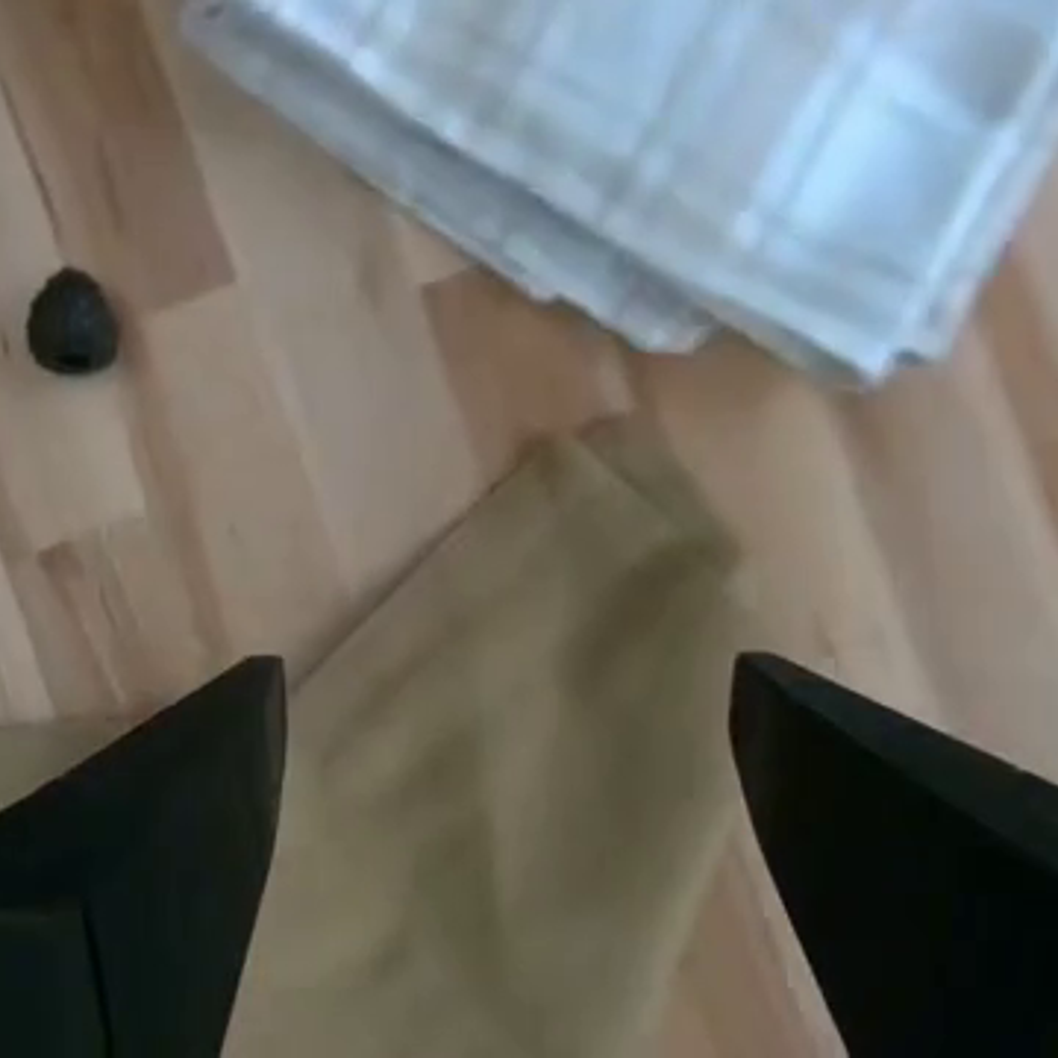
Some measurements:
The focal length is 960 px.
Is the dark berry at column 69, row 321 narrow enough for the jaws at an opening of 1cm?
A) No
B) Yes

A

Relative to the white cloth at column 742, row 163, which way is the dark berry in the photo: right or left?
A) right
B) left

B

